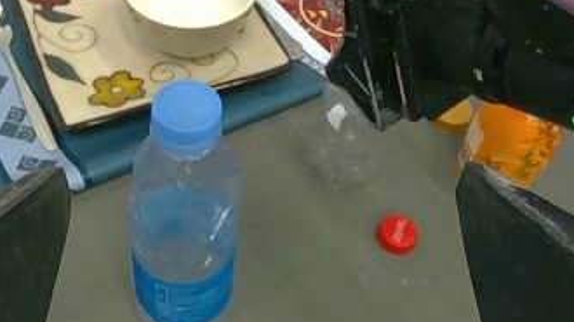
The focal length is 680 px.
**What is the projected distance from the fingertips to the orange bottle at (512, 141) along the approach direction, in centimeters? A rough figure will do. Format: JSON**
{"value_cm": 22}

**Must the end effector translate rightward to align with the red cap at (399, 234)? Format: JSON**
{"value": true}

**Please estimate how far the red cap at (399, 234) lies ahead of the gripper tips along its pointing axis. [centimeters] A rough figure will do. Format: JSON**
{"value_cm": 17}

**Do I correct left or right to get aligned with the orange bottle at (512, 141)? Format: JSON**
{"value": "right"}

